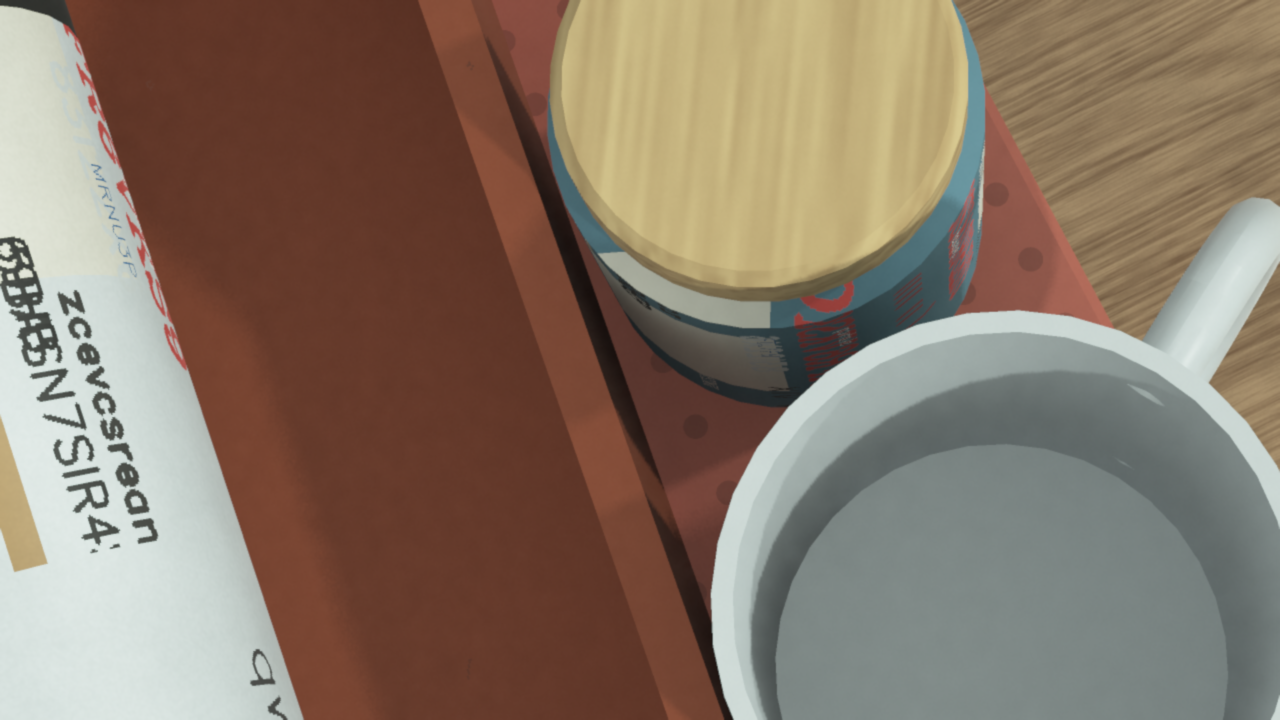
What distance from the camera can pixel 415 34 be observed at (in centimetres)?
56.8

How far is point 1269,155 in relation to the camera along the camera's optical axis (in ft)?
3.857

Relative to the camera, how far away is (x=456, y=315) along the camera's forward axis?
0.558 metres

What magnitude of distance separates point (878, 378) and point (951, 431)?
0.075 meters

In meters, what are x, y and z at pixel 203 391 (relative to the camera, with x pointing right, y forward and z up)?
(-0.077, 0.560, -0.006)

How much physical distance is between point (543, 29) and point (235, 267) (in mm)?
69

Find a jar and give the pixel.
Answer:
(771, 175)

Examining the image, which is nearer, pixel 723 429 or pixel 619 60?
pixel 619 60

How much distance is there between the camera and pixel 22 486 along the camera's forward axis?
0.427 meters

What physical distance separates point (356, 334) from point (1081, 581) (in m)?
0.133

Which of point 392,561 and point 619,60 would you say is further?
point 392,561

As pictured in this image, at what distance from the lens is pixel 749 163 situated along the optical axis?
457 millimetres

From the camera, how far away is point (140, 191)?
22.35 inches

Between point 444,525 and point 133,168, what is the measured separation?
0.086m

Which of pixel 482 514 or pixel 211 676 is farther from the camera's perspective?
pixel 482 514

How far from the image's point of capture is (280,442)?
557 millimetres

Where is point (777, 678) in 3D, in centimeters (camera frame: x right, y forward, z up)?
(2.3, 54.0, -5.4)

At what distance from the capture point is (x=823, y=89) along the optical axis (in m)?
0.458
